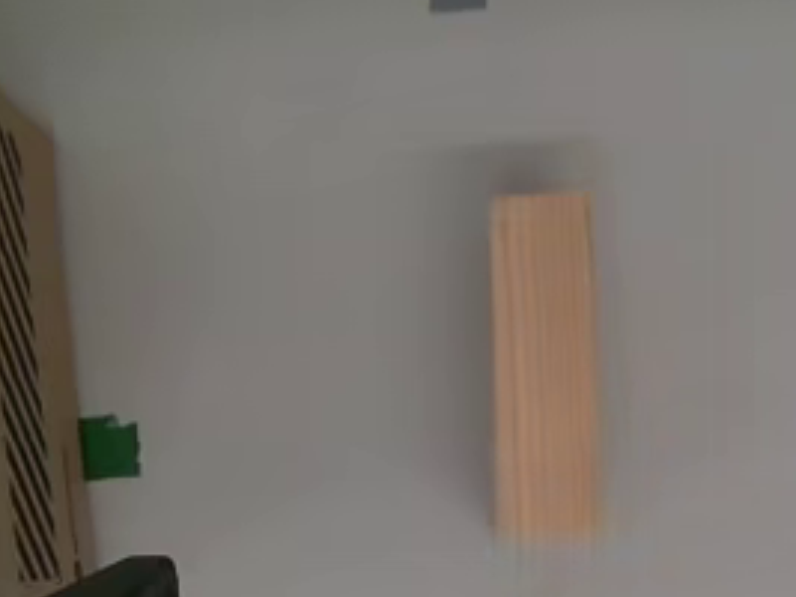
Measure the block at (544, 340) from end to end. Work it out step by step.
Actual size ≈ 12.5 cm
Opposite edges: (542, 186), (548, 541)
Size in the image = √((548 - 542)² + (541 - 186)²) = 355 px
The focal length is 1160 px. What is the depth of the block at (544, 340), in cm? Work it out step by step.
Depth = focal length · actual size / size in the image = 1160 · 12.5 / 355 = 40.8 cm
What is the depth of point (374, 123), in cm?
47.6
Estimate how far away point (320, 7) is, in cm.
48.1
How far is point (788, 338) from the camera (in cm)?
46.6
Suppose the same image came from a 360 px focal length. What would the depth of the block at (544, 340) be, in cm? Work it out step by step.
Depth = focal length · actual size / size in the image = 360 · 12.5 / 355 = 12.7 cm
